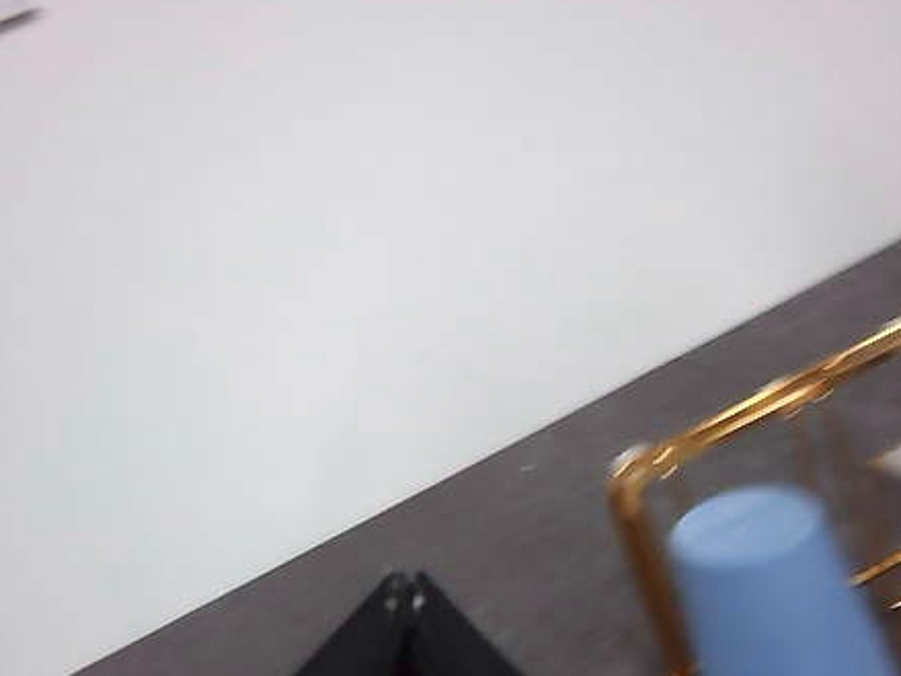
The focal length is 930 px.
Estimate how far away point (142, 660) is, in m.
0.74
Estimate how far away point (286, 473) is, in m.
0.78
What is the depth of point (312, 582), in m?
0.75
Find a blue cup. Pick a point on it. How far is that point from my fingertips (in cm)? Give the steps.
Where the fingertips would meet: at (404, 604), depth ≈ 13.3 cm
Blue cup: at (797, 670), depth ≈ 35.9 cm
Forward = object depth - fingertip depth = 35.9 - 13.3 = 22.6 cm
Right of the fingertips ≈ 15.0 cm
Down from the fingertips ≈ 7.1 cm
Straight-line distance = √(forward² + right² + down²) = √(22.6² + 15.0² + 7.1²) = 28.0 cm
